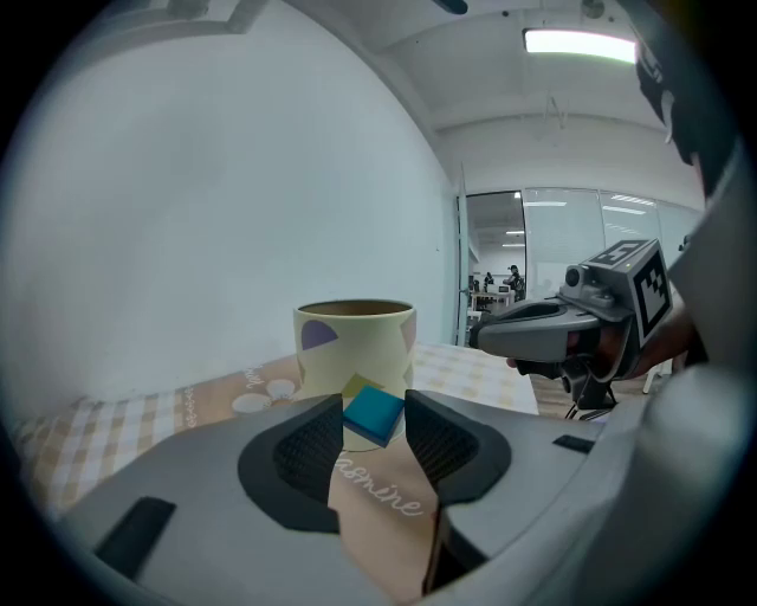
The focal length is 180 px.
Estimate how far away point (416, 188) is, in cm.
120.2
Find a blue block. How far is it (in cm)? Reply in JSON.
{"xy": [371, 416], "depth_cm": 10.4}
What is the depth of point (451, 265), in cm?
206.9
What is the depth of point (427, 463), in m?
0.07
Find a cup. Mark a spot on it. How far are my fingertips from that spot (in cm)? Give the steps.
Where the fingertips would meet: at (390, 382), depth ≈ 11.0 cm
Cup: at (356, 343), depth ≈ 17.9 cm
Forward = object depth - fingertip depth = 17.9 - 11.0 = 6.9 cm
Right of the fingertips ≈ -3.1 cm
Down from the fingertips ≈ -0.9 cm
Total distance = sqrt(forward^2 + right^2 + down^2) = sqrt(6.9^2 + (-3.1)^2 + (-0.9)^2) = 7.6 cm
